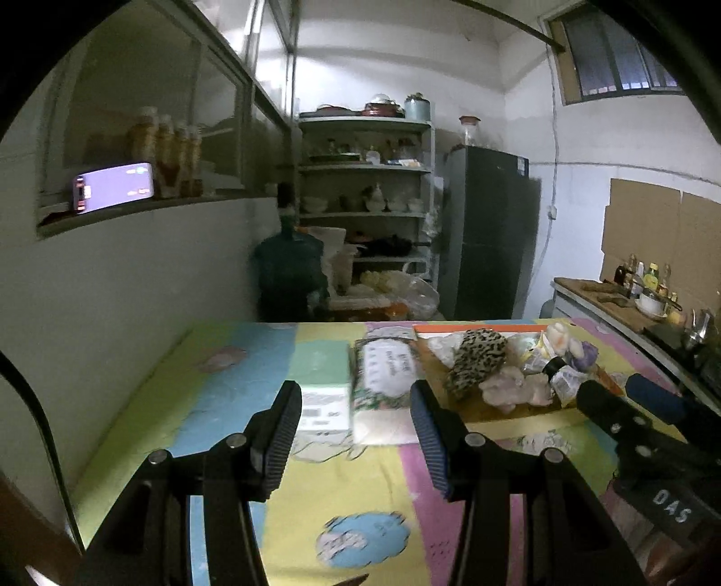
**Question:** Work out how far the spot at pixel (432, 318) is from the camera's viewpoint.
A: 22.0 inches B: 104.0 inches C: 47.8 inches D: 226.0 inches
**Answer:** C

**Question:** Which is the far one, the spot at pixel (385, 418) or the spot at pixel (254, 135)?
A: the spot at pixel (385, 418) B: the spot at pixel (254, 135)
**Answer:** B

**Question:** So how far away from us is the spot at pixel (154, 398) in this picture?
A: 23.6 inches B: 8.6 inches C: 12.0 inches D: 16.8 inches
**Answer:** C

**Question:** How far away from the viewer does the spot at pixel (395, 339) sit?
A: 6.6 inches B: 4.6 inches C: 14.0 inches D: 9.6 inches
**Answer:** C

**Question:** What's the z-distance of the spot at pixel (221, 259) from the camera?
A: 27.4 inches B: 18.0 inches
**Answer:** A

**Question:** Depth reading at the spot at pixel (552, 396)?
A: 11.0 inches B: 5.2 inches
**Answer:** A

